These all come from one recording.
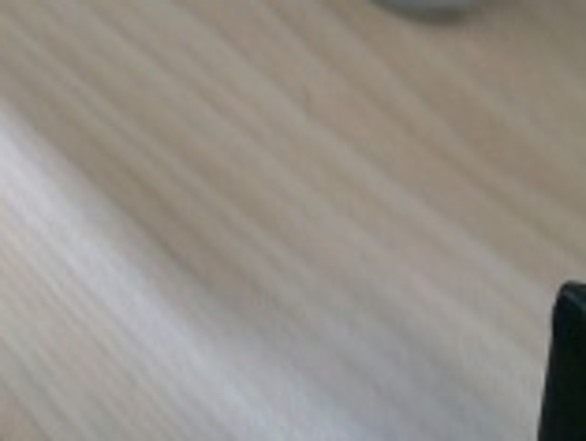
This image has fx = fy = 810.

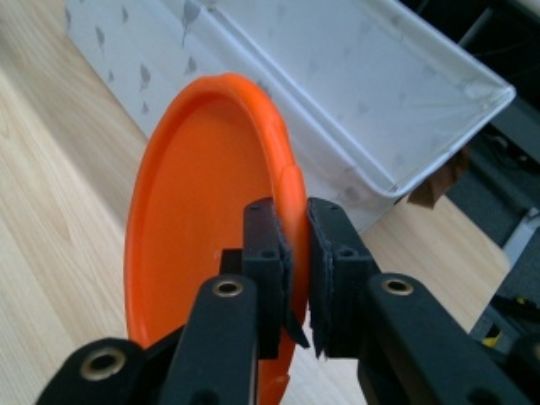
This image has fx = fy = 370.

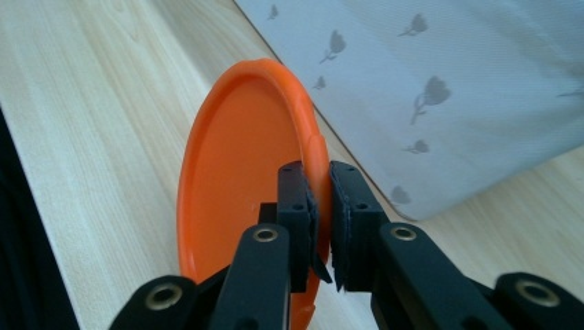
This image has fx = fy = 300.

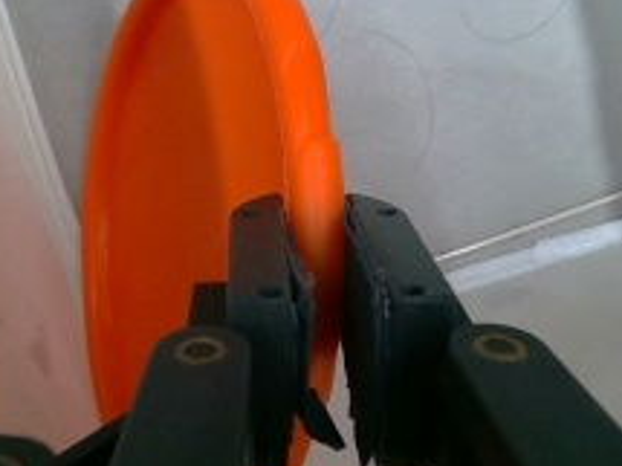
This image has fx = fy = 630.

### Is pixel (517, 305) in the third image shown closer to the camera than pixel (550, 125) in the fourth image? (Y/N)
Y

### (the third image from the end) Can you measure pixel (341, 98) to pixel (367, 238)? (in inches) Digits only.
8.5

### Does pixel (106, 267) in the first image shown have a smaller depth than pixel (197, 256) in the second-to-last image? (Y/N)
Y

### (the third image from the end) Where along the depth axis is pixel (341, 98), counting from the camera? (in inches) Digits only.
21.6

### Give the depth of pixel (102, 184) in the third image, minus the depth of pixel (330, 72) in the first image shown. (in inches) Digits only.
2.5

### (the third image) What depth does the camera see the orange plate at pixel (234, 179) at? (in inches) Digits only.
7.6

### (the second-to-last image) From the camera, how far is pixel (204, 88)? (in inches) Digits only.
11.8

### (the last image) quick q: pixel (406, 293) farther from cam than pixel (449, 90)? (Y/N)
N

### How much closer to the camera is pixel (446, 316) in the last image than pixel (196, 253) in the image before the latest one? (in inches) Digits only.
5.2

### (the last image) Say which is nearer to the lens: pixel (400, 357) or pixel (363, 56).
pixel (400, 357)

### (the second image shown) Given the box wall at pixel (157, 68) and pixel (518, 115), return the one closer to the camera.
box wall at pixel (157, 68)

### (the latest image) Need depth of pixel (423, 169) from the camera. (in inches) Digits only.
10.3

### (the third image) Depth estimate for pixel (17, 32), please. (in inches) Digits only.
11.3

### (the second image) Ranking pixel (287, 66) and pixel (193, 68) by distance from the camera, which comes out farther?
pixel (287, 66)

